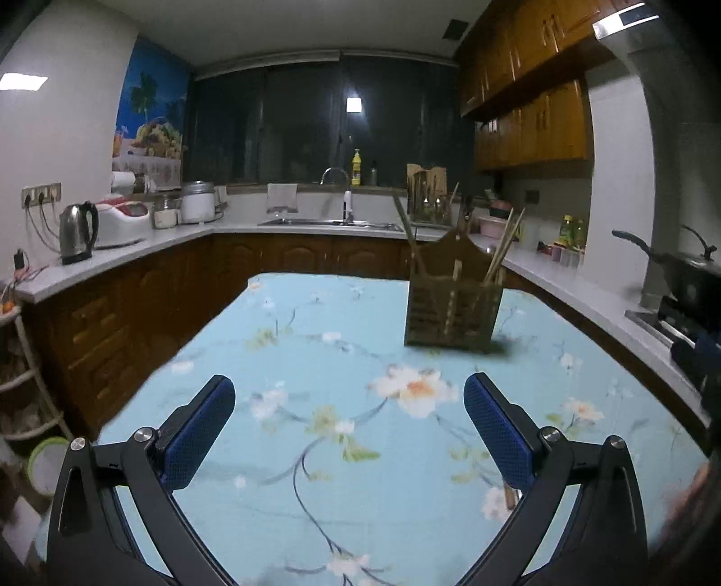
Say which is more distant from the camera: the white counter seen at [134, 252] or the blue floral cloth seen at [315, 360]. Answer: white counter
Work out whether the brown wooden utensil holder seen at [453, 302] or the knife block seen at [426, 192] is the more distant one. Answer: knife block
Depth of the spot at [354, 486] from the viewer? (Unit: cm) Answer: 19.2
Find the distance between the spot at [261, 118] and the camera. (Unit: cm) Answer: 184.1
Work out how far the spot at [316, 399] is from the camera's viewpoint. (Unit: cm) Answer: 29.6
Order the spot at [207, 373] and the spot at [226, 503] by distance to the camera: which is closest? Answer: spot at [226, 503]
Given 89cm, is the spot at [544, 231] nearer the camera than that? Yes or no? Answer: No.
Please determine how far apart the knife block seen at [426, 192] and the brown wooden utensil holder seen at [453, 302] are. (Unit: cm) Answer: 145.5
